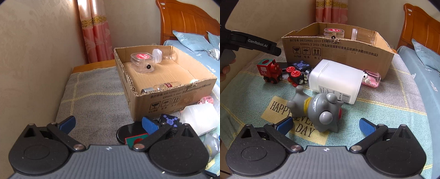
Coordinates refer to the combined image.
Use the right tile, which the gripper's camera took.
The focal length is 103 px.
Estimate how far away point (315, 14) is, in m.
0.640
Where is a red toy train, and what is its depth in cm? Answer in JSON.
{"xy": [270, 70], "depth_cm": 18.3}
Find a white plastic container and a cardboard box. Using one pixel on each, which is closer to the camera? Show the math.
White plastic container: at (335, 81), depth ≈ 15.5 cm
Cardboard box: at (338, 48), depth ≈ 18.9 cm
Compare the depths: 15.5 < 18.9
Answer: white plastic container
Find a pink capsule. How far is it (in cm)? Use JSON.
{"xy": [371, 79], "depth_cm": 19.1}
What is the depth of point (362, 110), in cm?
16.6
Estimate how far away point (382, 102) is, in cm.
17.8
